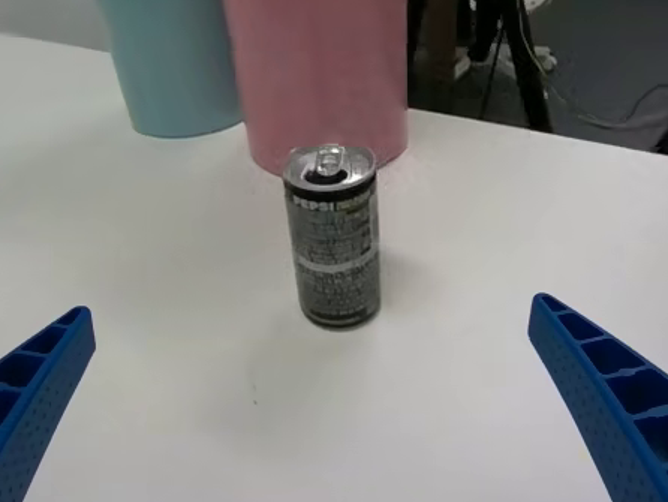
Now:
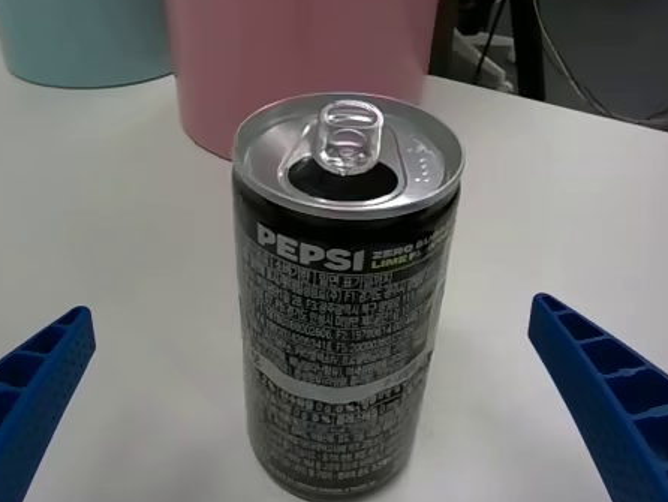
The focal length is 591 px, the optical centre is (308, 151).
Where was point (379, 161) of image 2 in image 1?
[341, 168]
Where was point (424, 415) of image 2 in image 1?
[387, 296]
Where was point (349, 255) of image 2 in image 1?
[327, 204]
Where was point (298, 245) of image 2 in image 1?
[308, 202]
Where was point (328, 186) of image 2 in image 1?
[321, 180]
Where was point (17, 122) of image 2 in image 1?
[148, 161]
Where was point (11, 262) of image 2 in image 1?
[166, 239]
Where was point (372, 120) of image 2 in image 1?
[339, 151]
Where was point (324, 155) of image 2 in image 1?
[319, 168]
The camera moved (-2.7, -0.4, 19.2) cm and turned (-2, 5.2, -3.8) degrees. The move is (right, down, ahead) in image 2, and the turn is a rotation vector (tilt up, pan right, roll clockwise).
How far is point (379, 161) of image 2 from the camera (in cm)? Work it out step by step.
Same point in image 1: (341, 168)
Lens distortion: small
Without the rotation = (341, 168) rotated by (2, -5.2, 3.8) degrees = (287, 148)
Shift in x = 287 − 379 = -92 px
Pixels from centre = 287 − 308 = -21 px
Depth = (focal length × move right − pixels from centre × move ahead) / shift = (591 × (-2.7) − (-21) × 19.2) / (-92) = (-1595.7 − (-403.2)) / (-92) = -1192.5 / (-92) = 13.0 cm
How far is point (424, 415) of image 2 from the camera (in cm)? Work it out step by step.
Same point in image 1: (387, 296)
Lens distortion: small
Without the rotation = (387, 296) rotated by (2, -5.2, 3.8) degrees = (324, 276)
Shift in y = 276 − 415 = -139 px
Pixels from centre = 276 − 151 = 125 px
Depth = (focal length × move down − pixels from centre × move ahead) / shift = (591 × (-0.4) − 125 × 19.2) / (-139) = (-236.4 − 2400) / (-139) = -2636.4 / (-139) = 19.0 cm
